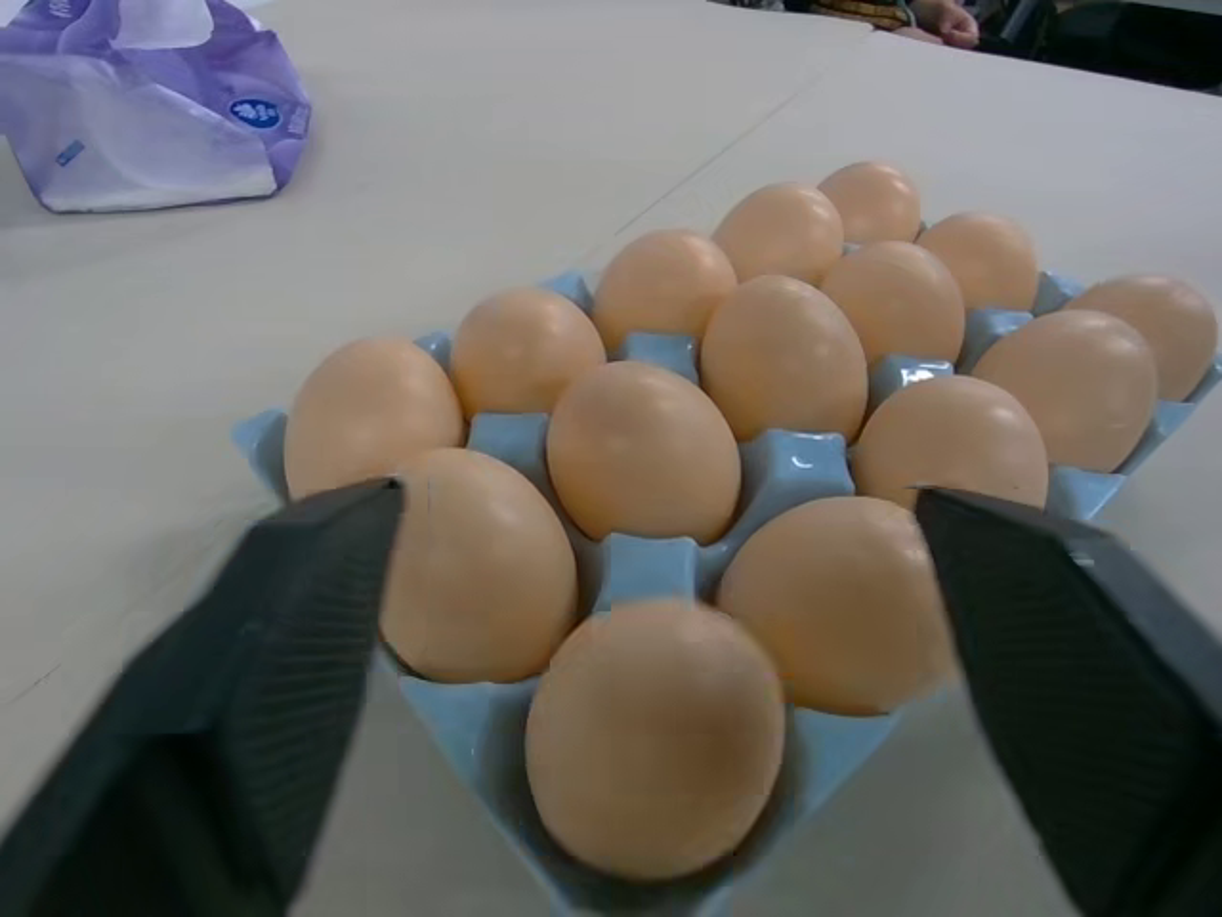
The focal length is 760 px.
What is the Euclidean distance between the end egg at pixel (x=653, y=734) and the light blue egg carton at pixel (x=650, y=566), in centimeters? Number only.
3.8
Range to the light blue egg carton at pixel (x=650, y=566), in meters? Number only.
0.137
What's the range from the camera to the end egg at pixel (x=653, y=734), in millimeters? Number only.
105
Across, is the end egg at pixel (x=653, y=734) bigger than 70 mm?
No.
